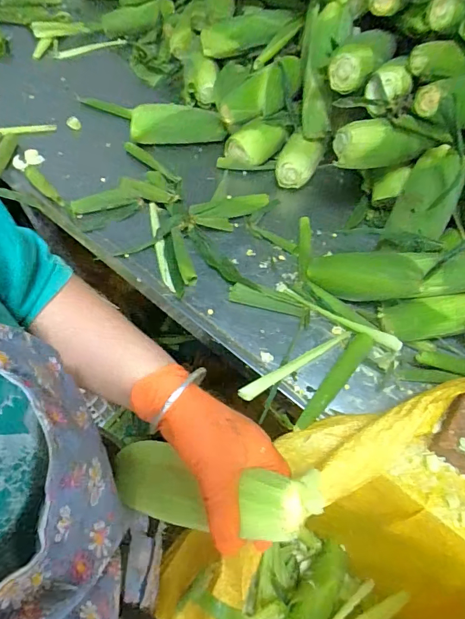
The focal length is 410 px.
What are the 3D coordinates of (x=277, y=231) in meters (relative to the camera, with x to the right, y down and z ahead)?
(0.082, -0.140, 0.744)

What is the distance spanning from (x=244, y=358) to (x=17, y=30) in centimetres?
110.6

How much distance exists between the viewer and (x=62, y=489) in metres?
0.222

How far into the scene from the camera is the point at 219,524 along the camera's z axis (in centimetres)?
30.2

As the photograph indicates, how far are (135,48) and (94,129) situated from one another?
281 mm

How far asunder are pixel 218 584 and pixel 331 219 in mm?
586

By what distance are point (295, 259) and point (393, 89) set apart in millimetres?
299

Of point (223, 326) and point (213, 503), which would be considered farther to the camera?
point (223, 326)

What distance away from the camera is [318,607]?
2.304ft

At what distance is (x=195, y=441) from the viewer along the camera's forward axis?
31.5cm

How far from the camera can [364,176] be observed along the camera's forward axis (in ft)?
2.456

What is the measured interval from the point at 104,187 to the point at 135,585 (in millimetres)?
648

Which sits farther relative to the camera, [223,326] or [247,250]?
[247,250]

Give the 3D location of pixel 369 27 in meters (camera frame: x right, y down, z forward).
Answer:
(0.233, -0.482, 0.705)

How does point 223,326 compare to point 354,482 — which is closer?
point 354,482

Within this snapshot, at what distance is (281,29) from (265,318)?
23.59 inches

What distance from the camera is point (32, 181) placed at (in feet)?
2.589

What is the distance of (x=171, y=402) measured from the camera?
1.096ft

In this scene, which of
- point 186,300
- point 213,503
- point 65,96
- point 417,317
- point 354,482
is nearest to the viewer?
point 213,503

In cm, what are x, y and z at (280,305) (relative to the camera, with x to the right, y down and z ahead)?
(7.5, -0.7, 64.4)

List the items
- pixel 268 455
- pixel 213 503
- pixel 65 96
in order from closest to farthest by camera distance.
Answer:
pixel 213 503
pixel 268 455
pixel 65 96

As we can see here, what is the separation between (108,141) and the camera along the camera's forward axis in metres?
0.867

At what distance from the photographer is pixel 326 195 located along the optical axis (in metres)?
0.787
